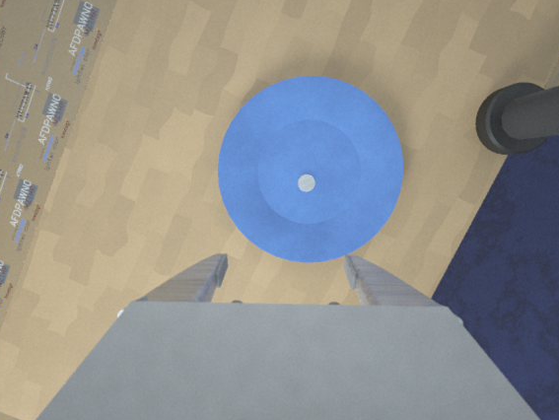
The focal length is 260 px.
the coin at (306,182) to the plate at (316,146) dist: 51 mm
the plate at (316,146) camera range: 351 mm
shallower of the spot at (6,230) and the spot at (510,14): the spot at (510,14)
